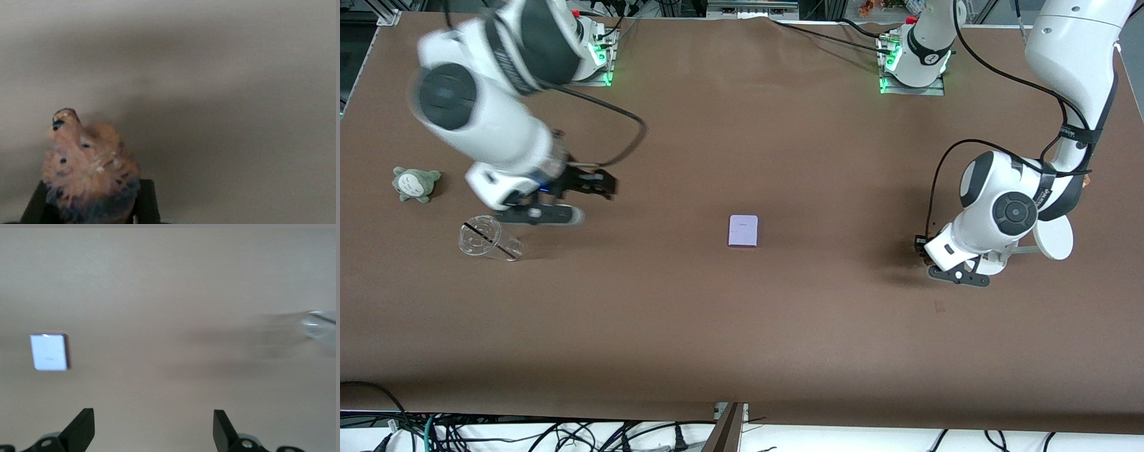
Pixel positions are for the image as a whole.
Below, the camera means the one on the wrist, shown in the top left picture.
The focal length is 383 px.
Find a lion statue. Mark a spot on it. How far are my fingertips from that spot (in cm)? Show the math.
Where the fingertips would meet: pixel (95, 202), depth ~ 16.4 cm
Lion statue: pixel (87, 175), depth ~ 13.4 cm
Forward = object depth - fingertip depth = 13.4 - 16.4 = -3.0 cm
Right of the fingertips ~ -0.1 cm
Down from the fingertips ~ -2.1 cm
Distance = sqrt(forward**2 + right**2 + down**2) = sqrt((-3.0)**2 + (-0.1)**2 + (-2.1)**2) = 3.7 cm
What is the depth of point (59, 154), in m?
0.139
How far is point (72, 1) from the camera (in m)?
0.211
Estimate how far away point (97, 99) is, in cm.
22.1
